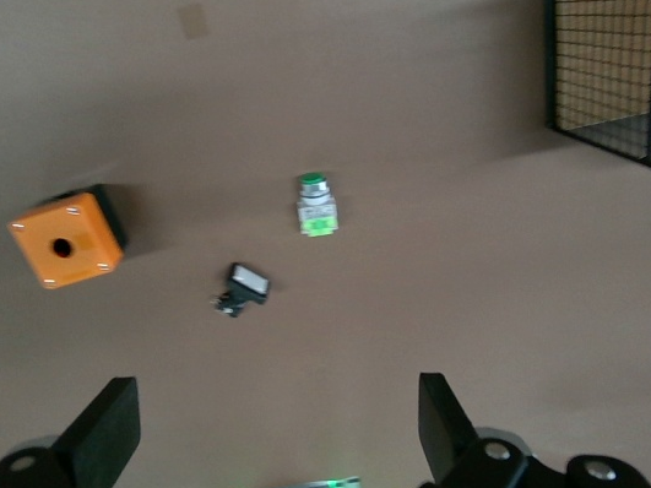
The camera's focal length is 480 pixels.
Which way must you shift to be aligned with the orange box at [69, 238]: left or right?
left
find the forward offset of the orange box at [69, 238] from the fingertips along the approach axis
about 29.6 centimeters
